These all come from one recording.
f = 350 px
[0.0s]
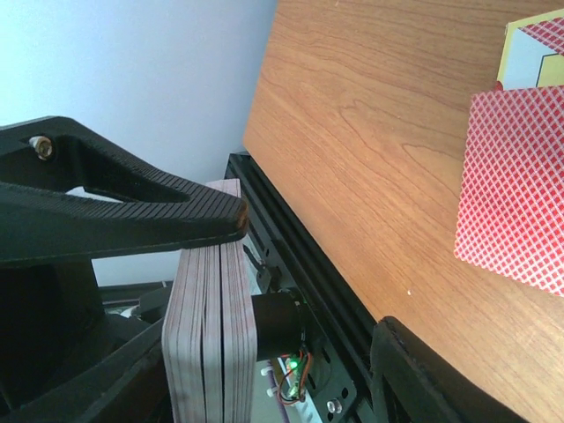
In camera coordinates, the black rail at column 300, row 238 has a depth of 36.5 centimetres.
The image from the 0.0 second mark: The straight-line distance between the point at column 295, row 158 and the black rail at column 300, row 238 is 8.6 centimetres.
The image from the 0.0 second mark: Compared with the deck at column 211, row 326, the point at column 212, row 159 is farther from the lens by 49.8 centimetres.
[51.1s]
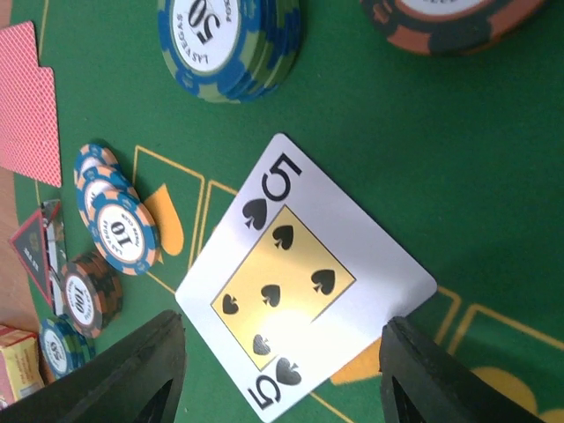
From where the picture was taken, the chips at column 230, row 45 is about 8.8 centimetres away.
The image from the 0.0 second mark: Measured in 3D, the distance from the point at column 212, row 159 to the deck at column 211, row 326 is 51.8 centimetres.
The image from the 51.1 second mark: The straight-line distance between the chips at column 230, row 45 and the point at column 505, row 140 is 6.9 centimetres.
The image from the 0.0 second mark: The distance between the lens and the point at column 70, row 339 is 13.7 centimetres.
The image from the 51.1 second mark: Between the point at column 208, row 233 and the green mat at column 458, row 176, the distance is 8.7 centimetres.
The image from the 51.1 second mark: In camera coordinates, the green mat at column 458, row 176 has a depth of 8.0 centimetres.
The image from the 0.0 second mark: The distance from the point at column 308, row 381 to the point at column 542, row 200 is 25.8 centimetres.
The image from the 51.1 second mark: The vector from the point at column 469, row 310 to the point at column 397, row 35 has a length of 6.6 centimetres.
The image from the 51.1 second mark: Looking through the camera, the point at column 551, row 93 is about 6.8 centimetres away.
